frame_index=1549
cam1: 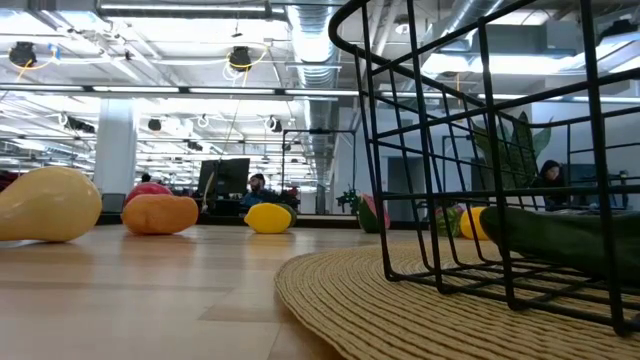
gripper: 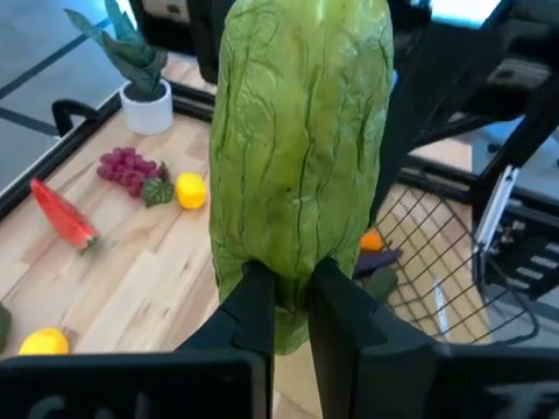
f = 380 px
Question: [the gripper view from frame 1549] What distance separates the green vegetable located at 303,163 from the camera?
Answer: 0.092 metres

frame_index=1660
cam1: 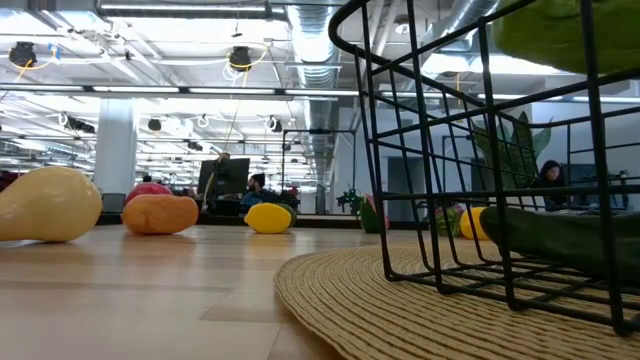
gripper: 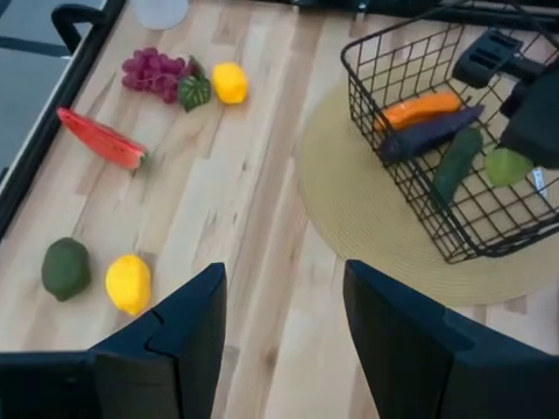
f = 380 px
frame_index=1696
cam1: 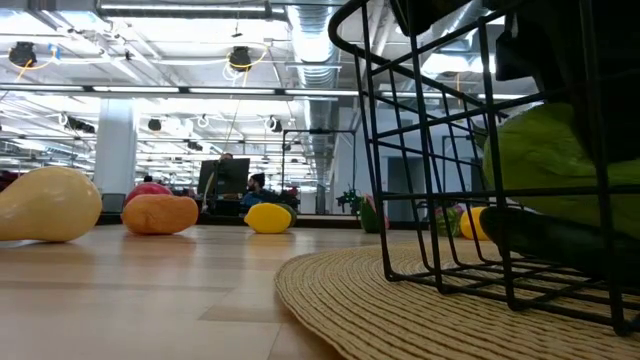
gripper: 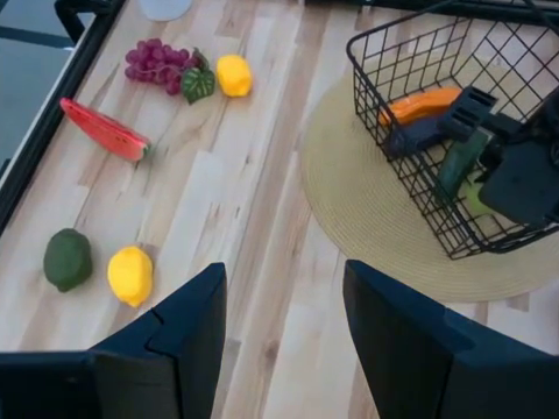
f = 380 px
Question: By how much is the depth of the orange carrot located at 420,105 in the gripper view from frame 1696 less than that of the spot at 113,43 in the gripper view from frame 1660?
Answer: 0.111 metres

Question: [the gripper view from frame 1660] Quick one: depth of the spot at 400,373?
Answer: 0.075 metres

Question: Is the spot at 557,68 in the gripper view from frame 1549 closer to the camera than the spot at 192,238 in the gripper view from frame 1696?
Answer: yes

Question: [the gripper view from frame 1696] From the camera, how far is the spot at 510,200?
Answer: 0.331 metres

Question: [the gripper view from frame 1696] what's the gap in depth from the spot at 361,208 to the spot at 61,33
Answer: 1.306 metres

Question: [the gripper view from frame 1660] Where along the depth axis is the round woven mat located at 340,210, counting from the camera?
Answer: 0.501 metres

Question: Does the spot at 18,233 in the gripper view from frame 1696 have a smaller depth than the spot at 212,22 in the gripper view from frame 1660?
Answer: yes

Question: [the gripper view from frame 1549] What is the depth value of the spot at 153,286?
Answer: 0.531 metres

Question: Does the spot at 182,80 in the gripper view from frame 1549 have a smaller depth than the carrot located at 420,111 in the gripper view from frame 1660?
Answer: no

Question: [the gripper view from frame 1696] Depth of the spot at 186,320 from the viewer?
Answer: 0.069 metres

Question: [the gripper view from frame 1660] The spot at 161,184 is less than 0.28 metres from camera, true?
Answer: no

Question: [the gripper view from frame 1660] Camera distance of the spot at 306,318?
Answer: 0.449 metres

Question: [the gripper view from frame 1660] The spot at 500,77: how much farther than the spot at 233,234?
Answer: 0.082 metres

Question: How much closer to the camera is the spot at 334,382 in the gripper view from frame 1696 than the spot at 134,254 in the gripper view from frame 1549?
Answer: 0.139 metres

